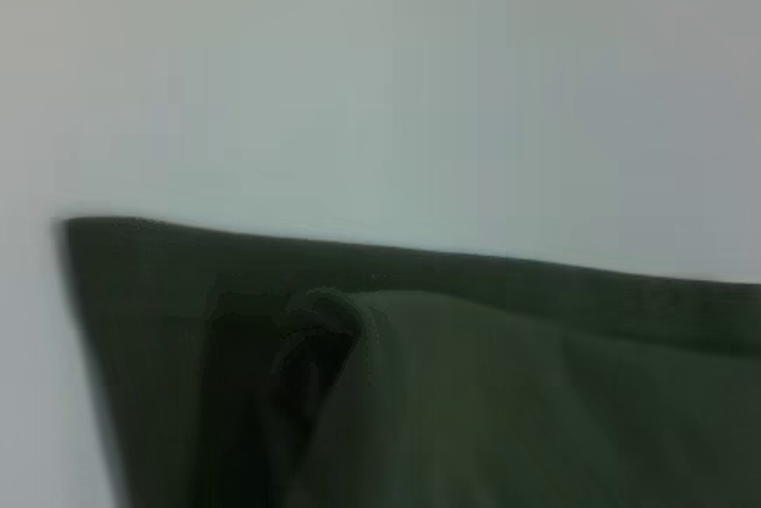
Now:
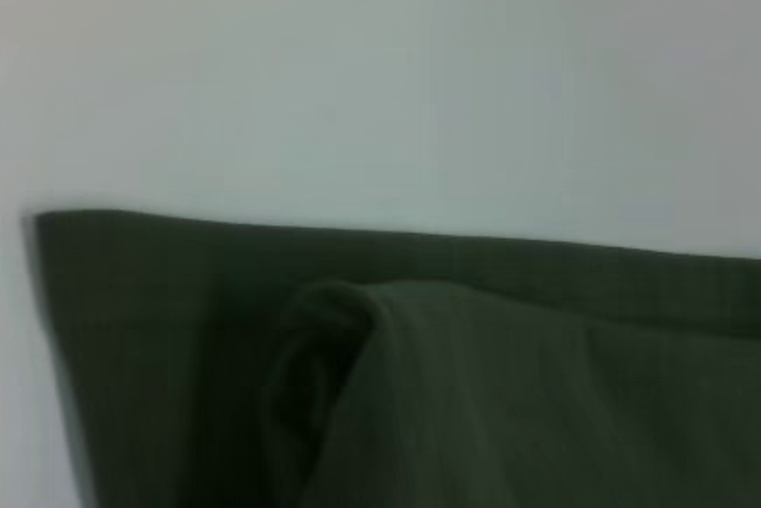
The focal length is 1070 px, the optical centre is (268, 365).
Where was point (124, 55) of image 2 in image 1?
[144, 80]
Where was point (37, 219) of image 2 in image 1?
[67, 224]
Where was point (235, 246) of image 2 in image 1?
[242, 254]
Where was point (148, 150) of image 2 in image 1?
[166, 166]
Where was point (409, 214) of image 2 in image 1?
[398, 230]
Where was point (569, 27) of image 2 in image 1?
[543, 64]
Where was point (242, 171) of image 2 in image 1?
[248, 188]
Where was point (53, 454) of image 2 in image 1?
[81, 437]
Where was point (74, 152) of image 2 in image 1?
[100, 166]
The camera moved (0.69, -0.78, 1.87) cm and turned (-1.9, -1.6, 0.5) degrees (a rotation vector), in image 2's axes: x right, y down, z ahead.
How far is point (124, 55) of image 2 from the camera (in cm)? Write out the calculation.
Match in image 1: (144, 80)
Lens distortion: small
Without the rotation = (144, 80) rotated by (1.9, 1.6, -0.5) degrees = (171, 44)
Disparity in x = 171 - 124 = 47 px
Pixels from centre = 171 - 268 = -97 px
Depth = (focal length * move right - pixels from centre * move ahead) / disparity = (1070 * 0.69 - (-97) * 1.87) / 47 = (738.3 - (-181.39)) / 47 = 919.69 / 47 = 19.6 cm
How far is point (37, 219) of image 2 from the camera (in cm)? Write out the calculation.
Match in image 1: (67, 224)
Lens distortion: small
Without the rotation = (67, 224) rotated by (1.9, 1.6, -0.5) degrees = (96, 190)
Disparity in x = 96 - 37 = 59 px
Pixels from centre = 96 - 268 = -172 px
Depth = (focal length * move right - pixels from centre * move ahead) / disparity = (1070 * 0.69 - (-172) * 1.87) / 59 = (738.3 - (-321.64)) / 59 = 1059.94 / 59 = 18.0 cm
